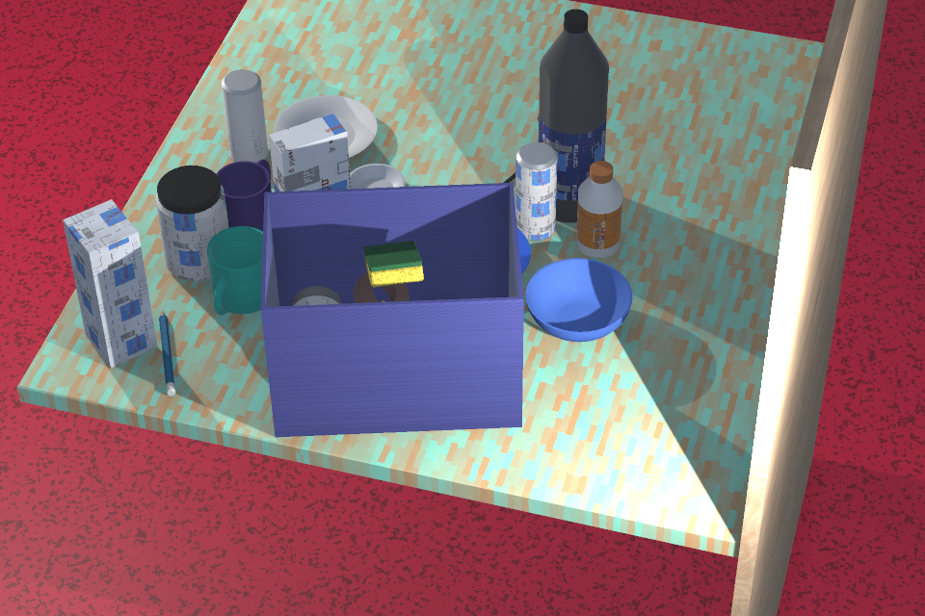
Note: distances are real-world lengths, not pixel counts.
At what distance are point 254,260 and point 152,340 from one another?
18.2 centimetres

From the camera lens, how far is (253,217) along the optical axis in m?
2.75

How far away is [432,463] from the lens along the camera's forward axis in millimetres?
2521

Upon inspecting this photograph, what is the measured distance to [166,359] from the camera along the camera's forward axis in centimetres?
263.3

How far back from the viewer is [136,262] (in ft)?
8.36

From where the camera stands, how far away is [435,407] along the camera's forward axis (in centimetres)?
252.8

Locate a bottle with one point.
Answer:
(599, 212)

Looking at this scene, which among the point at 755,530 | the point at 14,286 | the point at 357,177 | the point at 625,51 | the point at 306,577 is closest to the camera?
the point at 755,530

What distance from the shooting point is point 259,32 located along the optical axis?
3115 mm

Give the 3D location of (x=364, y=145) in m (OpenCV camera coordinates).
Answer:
(-0.135, -0.224, 2.906)

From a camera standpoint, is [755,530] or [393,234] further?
[393,234]

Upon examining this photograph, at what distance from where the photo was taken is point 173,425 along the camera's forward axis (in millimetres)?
2582

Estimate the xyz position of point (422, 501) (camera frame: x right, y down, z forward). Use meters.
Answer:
(-0.070, 0.338, 3.664)

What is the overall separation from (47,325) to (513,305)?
1.78 meters

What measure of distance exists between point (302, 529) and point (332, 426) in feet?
3.65

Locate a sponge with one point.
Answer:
(393,264)

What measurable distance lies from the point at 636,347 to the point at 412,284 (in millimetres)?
293

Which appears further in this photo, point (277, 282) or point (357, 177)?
point (357, 177)

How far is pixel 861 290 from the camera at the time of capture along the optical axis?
4.02 metres
